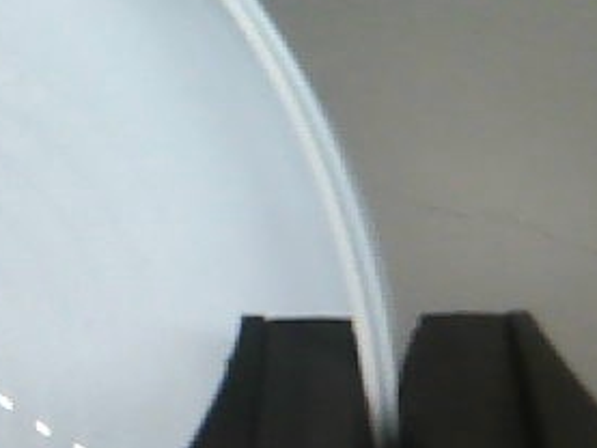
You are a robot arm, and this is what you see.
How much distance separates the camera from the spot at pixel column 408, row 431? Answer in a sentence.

Measured from the camera, the spot at pixel column 408, row 431 is 9.8cm away.

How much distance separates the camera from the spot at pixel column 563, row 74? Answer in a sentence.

Measured from the camera, the spot at pixel column 563, row 74 is 139.9cm away.

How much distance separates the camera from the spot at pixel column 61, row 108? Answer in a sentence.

Measured from the camera, the spot at pixel column 61, row 108 is 16.8cm away.

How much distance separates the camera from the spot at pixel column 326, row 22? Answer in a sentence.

Measured from the camera, the spot at pixel column 326, row 22 is 154.3cm away.

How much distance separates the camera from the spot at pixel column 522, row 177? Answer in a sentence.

Measured from the camera, the spot at pixel column 522, row 177 is 133.0cm away.

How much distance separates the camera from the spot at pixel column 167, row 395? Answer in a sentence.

Measured from the camera, the spot at pixel column 167, row 395 is 15.3cm away.

